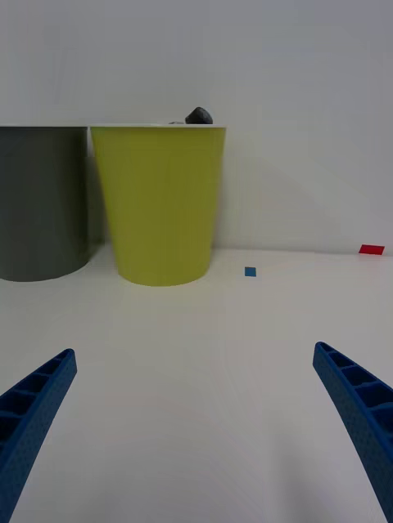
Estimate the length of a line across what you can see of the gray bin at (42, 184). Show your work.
Physical size ~ 22.7 cm
Opposite edges: (44, 127), (44, 279)
Size in pixels = 279 - 127 = 152 px
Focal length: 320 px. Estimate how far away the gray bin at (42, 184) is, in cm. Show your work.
Depth = focal length * physical size / size in pixels = 320 * 22.7 / 152 = 47.8 cm
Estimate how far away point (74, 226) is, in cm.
51.0
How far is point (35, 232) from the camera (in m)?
0.47
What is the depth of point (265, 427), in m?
0.27
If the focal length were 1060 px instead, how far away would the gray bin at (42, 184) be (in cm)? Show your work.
Depth = focal length * physical size / size in pixels = 1060 * 22.7 / 152 = 158.3 cm
